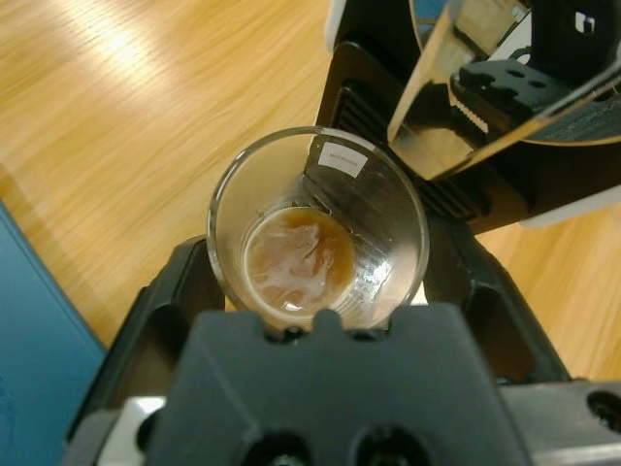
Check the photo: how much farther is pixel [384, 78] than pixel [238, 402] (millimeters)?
I'd say 40 millimetres.
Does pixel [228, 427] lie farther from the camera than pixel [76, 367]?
No.
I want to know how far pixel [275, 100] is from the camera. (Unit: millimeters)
Roughly 219 millimetres from the viewpoint.
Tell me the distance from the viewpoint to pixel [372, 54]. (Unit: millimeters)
About 83 millimetres.
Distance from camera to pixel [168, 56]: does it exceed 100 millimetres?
Yes.
